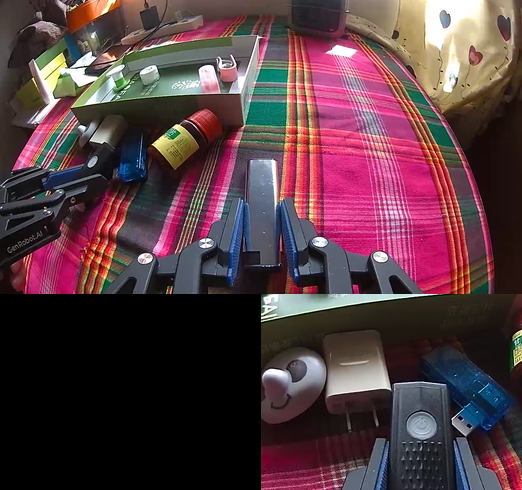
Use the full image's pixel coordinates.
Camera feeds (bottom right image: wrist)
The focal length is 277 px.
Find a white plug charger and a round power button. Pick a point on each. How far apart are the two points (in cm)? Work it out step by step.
White plug charger: pixel (356, 371), depth ≈ 13.4 cm
Round power button: pixel (421, 424), depth ≈ 11.7 cm
Difference across the image ≈ 3.9 cm
Depth difference = 13.4 - 11.7 = 1.7 cm
Total distance = √(difference across the image² + depth difference²) = √(3.9² + 1.7²) = 4.3 cm
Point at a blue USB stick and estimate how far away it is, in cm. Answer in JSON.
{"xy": [464, 384], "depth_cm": 14.5}
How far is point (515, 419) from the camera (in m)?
0.150
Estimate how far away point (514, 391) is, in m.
0.162
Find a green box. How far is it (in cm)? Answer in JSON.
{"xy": [370, 321], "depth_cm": 14.9}
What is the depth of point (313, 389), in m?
0.123
